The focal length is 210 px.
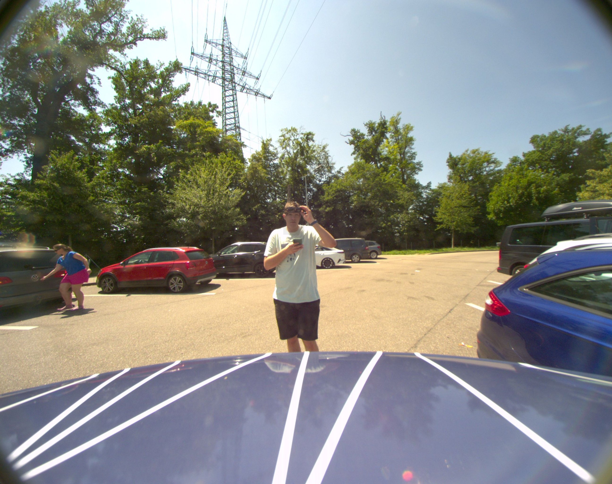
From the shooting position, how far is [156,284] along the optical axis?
6835mm

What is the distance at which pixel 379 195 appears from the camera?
26587mm

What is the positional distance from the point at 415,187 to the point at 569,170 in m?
40.4

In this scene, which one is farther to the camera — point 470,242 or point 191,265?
point 470,242

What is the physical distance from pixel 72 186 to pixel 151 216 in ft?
27.4

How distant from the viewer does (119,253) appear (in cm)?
1854

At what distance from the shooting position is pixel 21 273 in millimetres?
5217

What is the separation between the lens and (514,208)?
24.4m

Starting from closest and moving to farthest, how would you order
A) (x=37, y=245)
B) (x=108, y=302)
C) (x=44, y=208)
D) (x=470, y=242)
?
(x=108, y=302)
(x=44, y=208)
(x=37, y=245)
(x=470, y=242)

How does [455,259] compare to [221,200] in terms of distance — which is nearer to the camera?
[455,259]

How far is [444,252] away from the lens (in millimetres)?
22207

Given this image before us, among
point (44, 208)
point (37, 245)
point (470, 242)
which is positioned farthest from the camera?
point (470, 242)

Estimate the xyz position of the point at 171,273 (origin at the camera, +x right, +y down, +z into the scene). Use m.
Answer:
(-4.31, 0.93, 6.83)

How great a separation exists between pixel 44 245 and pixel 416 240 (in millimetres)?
44009

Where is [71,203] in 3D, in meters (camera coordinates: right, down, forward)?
(-12.98, -2.25, 11.85)

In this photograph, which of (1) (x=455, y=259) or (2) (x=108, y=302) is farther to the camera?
(1) (x=455, y=259)

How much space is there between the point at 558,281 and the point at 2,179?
1249 inches

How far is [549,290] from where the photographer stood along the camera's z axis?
4.90 ft

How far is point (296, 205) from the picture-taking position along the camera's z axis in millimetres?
29383

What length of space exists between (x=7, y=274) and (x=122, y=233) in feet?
58.5

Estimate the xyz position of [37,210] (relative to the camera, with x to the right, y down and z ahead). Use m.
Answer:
(-13.87, -1.74, 11.06)

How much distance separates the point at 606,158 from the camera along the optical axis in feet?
45.7

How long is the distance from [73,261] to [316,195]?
26218 millimetres
